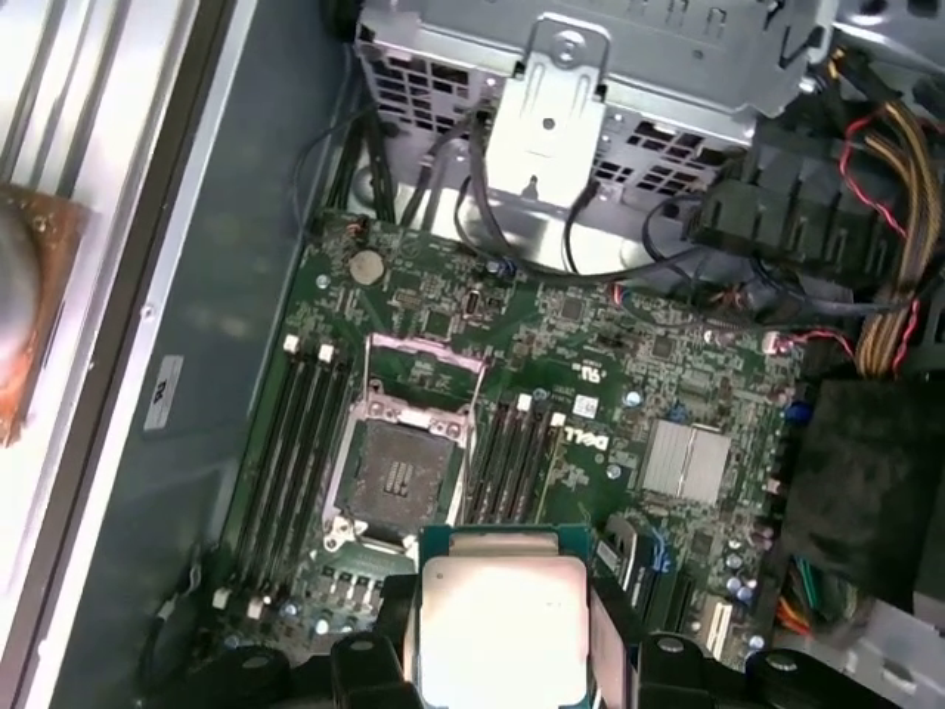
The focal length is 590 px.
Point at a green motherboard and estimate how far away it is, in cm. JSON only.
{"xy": [612, 414], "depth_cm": 34.7}
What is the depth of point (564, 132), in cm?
27.0
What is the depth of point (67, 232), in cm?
35.6
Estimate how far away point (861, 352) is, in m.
0.30
